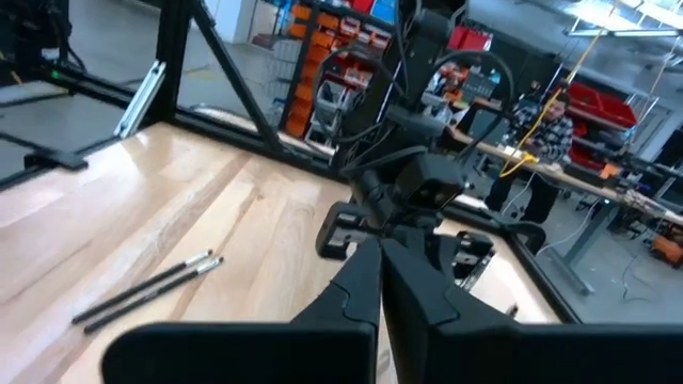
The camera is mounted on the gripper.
Depth ordering question: the person located at [544, 134] in front of the spot at pixel [260, 176] relative to the camera?
a) No
b) Yes
Answer: a
